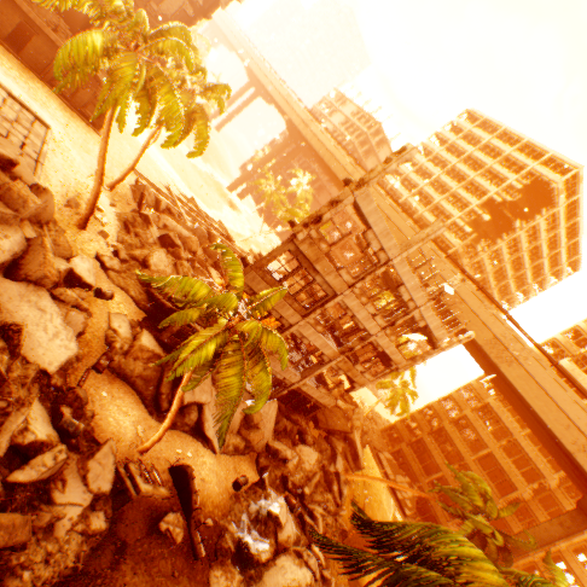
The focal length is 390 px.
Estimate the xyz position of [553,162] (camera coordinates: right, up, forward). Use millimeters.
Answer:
(37946, 19002, 60591)

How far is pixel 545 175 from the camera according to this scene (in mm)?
57942

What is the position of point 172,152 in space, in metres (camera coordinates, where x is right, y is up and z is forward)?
(-19.90, 22.65, 62.88)

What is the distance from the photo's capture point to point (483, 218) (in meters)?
59.6

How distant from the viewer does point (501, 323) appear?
34753 mm

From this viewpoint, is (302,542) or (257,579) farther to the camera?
(302,542)

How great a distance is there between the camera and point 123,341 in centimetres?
1772

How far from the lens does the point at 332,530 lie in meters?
23.5

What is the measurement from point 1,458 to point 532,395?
33958 millimetres

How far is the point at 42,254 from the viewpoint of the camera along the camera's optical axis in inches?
548

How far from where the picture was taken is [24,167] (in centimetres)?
1750

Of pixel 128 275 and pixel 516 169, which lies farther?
pixel 516 169

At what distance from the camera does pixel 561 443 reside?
28824 mm

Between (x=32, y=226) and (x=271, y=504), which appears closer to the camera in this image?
(x=32, y=226)

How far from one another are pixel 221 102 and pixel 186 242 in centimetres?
1052

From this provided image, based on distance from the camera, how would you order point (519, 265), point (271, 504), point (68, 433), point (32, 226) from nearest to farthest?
point (68, 433)
point (32, 226)
point (271, 504)
point (519, 265)

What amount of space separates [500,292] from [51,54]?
3081 inches

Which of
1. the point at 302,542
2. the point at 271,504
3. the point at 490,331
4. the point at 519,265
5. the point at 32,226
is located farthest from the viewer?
the point at 519,265

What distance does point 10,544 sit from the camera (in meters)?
8.70

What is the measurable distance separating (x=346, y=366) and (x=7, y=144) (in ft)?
70.4

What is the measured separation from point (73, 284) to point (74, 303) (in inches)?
66.2

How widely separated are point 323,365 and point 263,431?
226 inches

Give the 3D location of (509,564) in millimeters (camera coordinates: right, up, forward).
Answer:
(14043, -17839, 25351)
